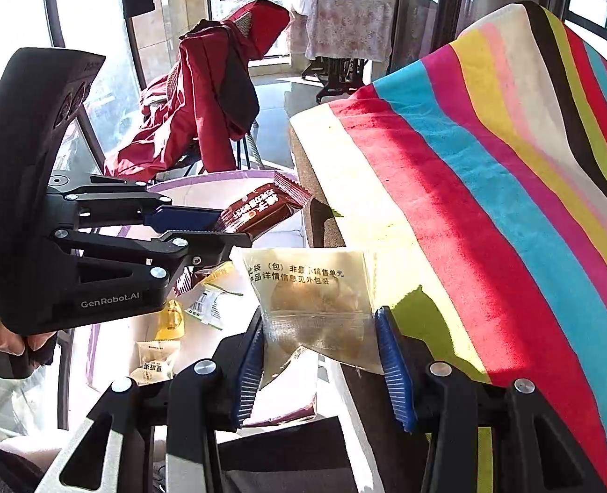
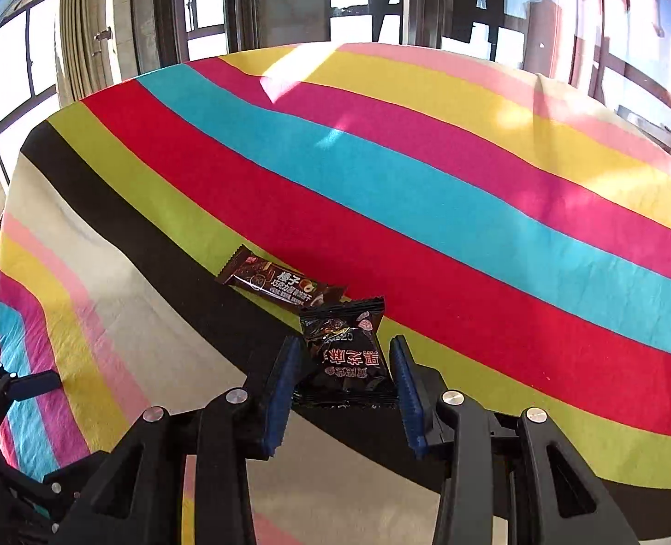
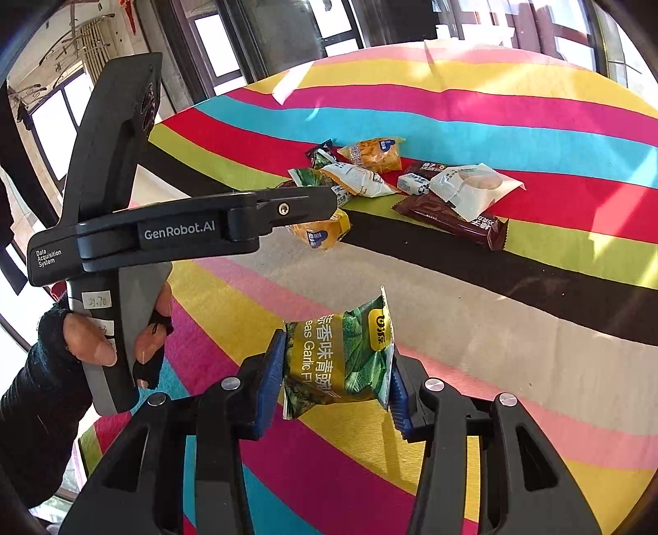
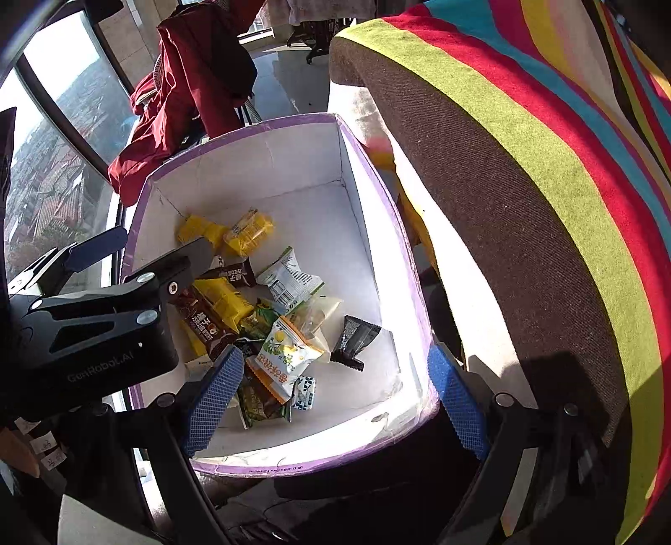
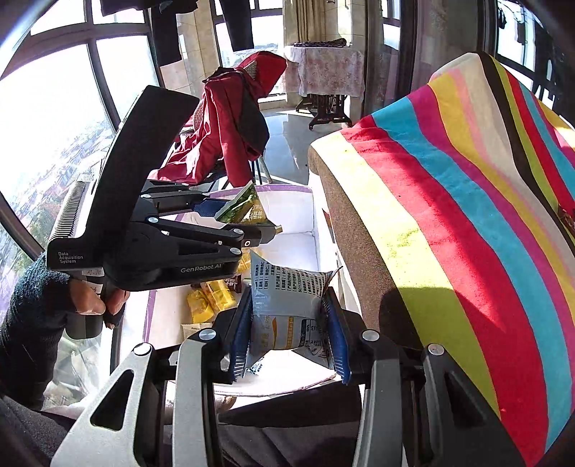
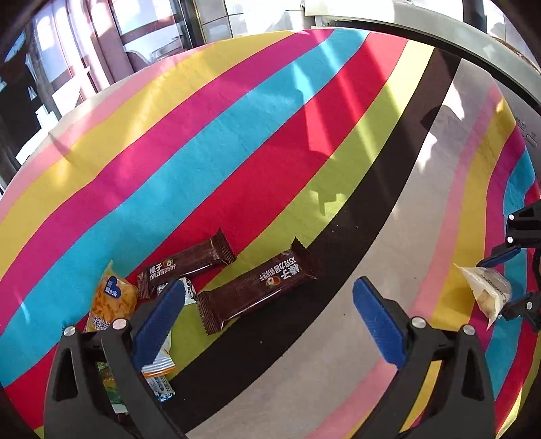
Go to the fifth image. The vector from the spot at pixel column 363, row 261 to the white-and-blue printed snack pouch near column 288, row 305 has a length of 8.0cm.
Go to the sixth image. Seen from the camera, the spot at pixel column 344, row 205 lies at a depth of 19.5cm.
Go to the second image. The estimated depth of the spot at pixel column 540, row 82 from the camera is 14.9cm.
